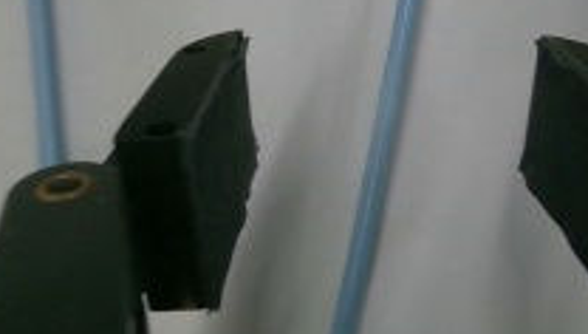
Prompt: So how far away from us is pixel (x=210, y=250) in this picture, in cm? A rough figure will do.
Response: 9 cm or so.

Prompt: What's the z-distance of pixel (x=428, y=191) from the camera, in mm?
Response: Roughly 131 mm from the viewpoint.

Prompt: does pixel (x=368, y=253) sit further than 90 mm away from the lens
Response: Yes.

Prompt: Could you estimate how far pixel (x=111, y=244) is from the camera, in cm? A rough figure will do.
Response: Pixel (x=111, y=244) sits about 7 cm away.

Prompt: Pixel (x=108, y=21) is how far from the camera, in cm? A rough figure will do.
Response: I'd say 14 cm.

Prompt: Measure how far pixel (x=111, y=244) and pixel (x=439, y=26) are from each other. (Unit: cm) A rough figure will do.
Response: My estimate is 10 cm.

